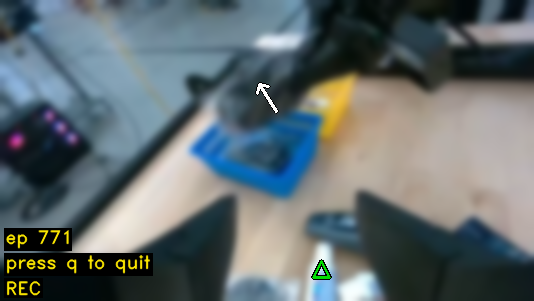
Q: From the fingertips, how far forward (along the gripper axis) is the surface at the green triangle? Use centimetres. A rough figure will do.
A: ~11 cm
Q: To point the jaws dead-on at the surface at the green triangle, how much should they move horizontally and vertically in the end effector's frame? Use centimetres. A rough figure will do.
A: 4 cm to the right / 14 cm down
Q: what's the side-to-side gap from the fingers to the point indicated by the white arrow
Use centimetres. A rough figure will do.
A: 2 cm to the left
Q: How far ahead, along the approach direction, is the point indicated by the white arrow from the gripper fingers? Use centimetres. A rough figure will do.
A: ~14 cm
